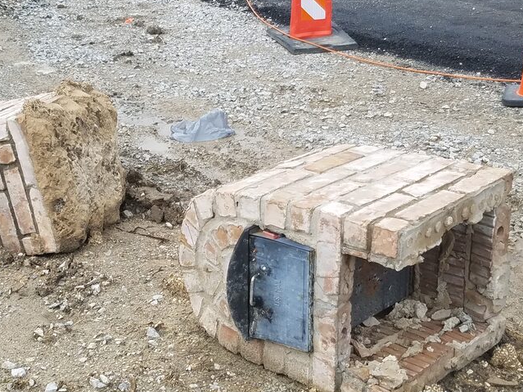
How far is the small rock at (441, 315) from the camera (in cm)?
321.5
